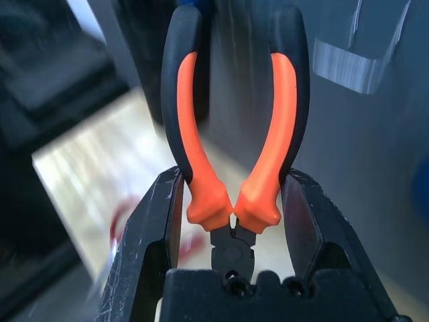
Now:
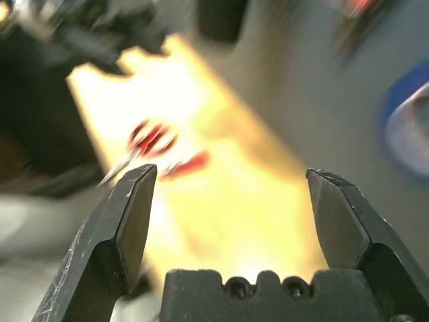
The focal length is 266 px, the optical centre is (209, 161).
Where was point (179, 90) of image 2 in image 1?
[154, 162]
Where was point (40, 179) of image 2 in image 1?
[28, 268]
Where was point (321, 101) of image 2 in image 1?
[320, 168]
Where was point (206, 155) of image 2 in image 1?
[200, 241]
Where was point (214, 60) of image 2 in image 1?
hidden
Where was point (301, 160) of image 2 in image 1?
hidden
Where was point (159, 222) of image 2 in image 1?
out of view
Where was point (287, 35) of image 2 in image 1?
[261, 101]
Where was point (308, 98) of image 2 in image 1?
[302, 163]
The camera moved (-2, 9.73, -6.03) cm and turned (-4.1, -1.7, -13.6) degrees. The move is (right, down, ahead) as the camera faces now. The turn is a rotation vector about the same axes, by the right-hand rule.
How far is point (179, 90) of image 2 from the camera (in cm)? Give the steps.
In image 1: (154, 162)
Lens distortion: small
With the camera's turn undone = (154, 162) rotated by (4.1, 1.7, 13.6) degrees = (165, 131)
Disparity in y = 131 − 90 = 41 px
Pixels from centre = 131 − 161 = -30 px
Depth = (focal length × move down − pixels from centre × move ahead) / disparity = (266 × 9.73 − (-30) × (-6.03)) / 41 = (2588.18 − 180.9) / 41 = 2407.28 / 41 = 58.7 cm
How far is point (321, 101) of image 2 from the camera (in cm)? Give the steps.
In image 1: (320, 168)
Lens distortion: small
With the camera's turn undone = (320, 168) rotated by (4.1, 1.7, 13.6) degrees = (326, 176)
Disparity in y = 176 − 101 = 75 px
Pixels from centre = 176 − 161 = 15 px
Depth = (focal length × move down − pixels from centre × move ahead) / disparity = (266 × 9.73 − 15 × (-6.03)) / 75 = (2588.18 − (-90.45)) / 75 = 2678.63 / 75 = 35.7 cm
